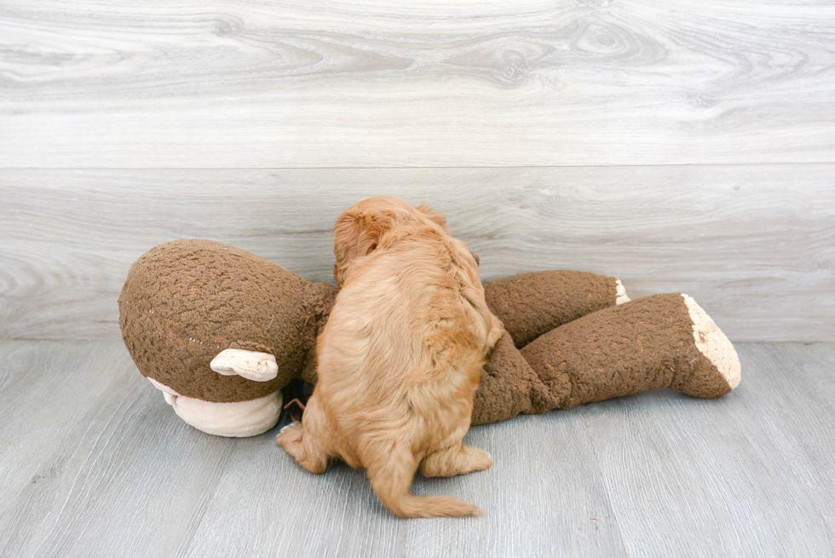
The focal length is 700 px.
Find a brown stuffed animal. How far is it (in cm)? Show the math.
Location: (280, 317)
Endpoints: (123, 325), (736, 355)
Size in the image = √((736 - 123)² + (355 - 325)²) = 614 px
Real size ≈ 57.0 cm
Distance = focal length · real size / size in the image = 700 · 57.0 / 614 = 65.0 cm
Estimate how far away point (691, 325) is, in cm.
68.8
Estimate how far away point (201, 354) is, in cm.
58.8
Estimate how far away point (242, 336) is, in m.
0.593
